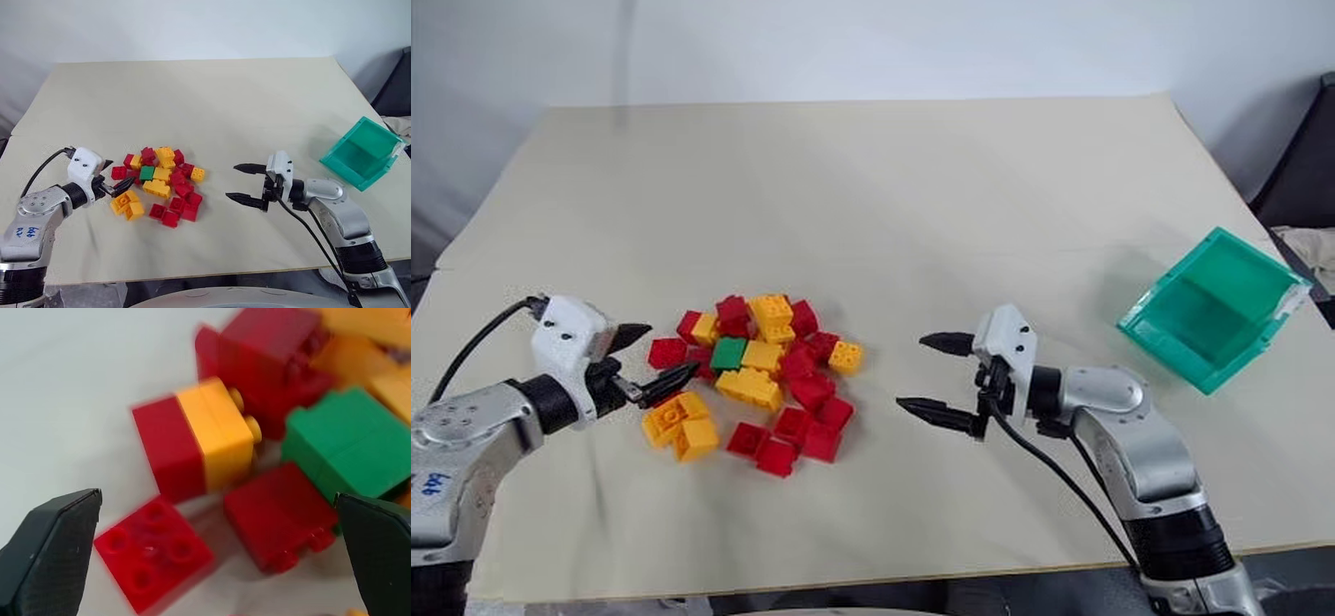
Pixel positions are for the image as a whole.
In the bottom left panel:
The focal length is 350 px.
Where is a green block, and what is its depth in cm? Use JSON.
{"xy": [358, 445], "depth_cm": 11.9}
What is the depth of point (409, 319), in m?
0.13
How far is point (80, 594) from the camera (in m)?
0.09
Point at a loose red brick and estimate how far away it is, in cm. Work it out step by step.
Pixel: (155, 554)
Endpoints: (117, 584), (190, 525)
Apparent span = √((190 - 117)² + (584 - 525)²) = 94 px
True span ≈ 3.2 cm
Distance = focal length · true span / apparent span = 350 · 3.2 / 94 = 11.9 cm
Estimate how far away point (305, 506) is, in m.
0.13
